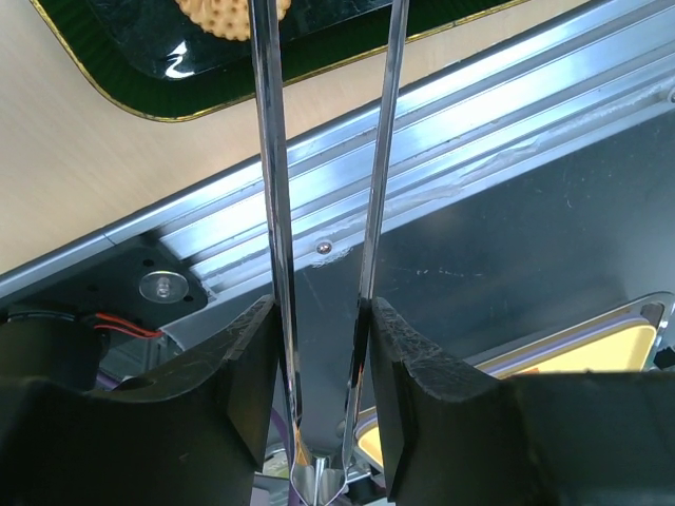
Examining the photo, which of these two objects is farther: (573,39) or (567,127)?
(567,127)

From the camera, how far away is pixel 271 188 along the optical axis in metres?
0.107

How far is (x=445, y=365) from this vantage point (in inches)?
3.29

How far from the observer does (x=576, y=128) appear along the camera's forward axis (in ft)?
0.852

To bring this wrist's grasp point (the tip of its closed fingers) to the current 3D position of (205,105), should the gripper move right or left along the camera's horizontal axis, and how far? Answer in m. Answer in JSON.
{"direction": "left", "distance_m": 0.053}

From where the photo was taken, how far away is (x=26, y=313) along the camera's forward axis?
24.3 centimetres

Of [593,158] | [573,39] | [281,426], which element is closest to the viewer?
[573,39]

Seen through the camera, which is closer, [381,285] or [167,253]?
[167,253]

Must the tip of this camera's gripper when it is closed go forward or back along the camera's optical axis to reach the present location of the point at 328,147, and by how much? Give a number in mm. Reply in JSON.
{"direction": "forward", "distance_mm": 81}

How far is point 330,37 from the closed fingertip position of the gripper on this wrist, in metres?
0.117

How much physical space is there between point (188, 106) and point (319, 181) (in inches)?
3.48

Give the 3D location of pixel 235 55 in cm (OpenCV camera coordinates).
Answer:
(-4.7, -9.1, 18.2)

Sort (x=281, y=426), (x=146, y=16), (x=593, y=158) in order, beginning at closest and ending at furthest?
(x=146, y=16)
(x=593, y=158)
(x=281, y=426)

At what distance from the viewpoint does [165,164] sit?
21.6 centimetres

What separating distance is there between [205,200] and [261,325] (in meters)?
0.144

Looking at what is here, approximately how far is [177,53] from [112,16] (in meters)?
0.026

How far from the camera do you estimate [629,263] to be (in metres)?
0.384

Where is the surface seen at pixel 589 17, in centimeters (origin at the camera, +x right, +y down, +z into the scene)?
(12.9, -12.6, 21.3)

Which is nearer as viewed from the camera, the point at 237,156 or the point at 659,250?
the point at 237,156

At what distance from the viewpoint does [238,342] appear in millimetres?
100

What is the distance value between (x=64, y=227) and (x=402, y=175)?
0.197 meters

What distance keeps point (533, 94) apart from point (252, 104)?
6.28 inches

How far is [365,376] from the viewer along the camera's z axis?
1.392ft

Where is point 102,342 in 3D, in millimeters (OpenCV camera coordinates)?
(-160, 56, 276)

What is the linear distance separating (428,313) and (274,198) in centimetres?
28.3

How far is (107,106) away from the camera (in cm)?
18.8

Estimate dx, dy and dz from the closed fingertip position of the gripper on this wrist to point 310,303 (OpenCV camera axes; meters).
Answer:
(-0.017, 0.018, 0.170)
